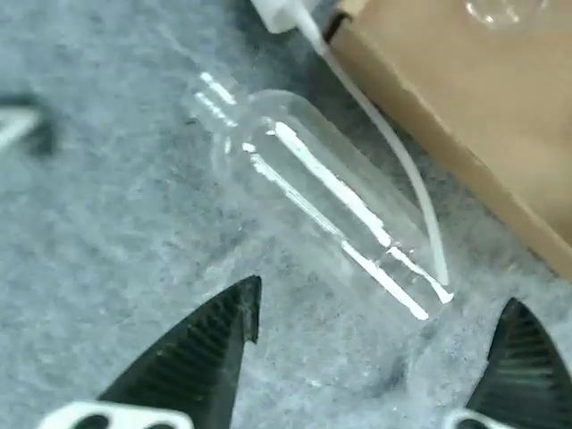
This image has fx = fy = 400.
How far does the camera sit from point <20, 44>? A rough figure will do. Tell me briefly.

Relative to the camera, point <20, 44> sits at a depth of 0.14m.

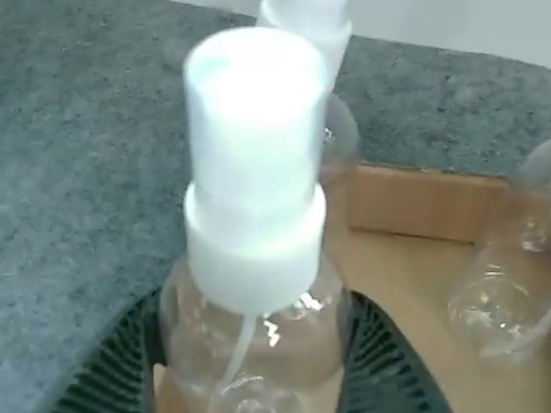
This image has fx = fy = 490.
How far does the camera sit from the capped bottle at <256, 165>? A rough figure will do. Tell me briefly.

Relative to the camera, the capped bottle at <256, 165> sits at a depth of 0.07m.

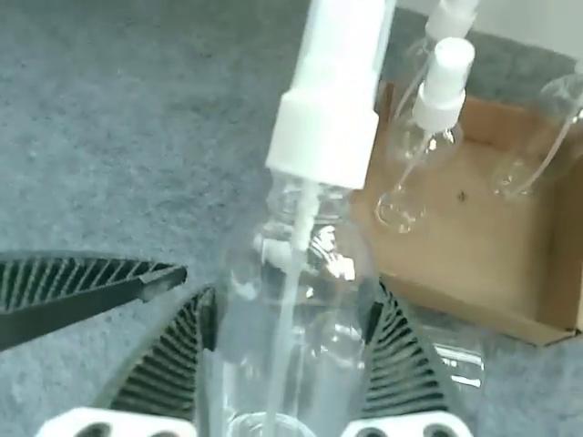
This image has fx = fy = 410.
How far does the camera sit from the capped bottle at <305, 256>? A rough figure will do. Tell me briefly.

Relative to the camera, the capped bottle at <305, 256> sits at a depth of 0.11m.

